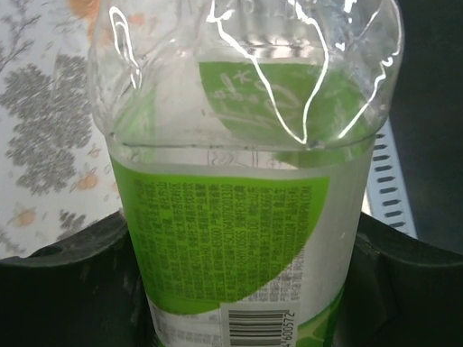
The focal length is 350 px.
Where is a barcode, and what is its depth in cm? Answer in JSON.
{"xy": [256, 333], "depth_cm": 7.8}
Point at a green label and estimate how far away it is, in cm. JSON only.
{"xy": [214, 237], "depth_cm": 6.6}
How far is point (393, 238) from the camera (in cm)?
8.3
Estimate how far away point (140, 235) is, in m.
0.07
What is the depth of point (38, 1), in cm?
33.7
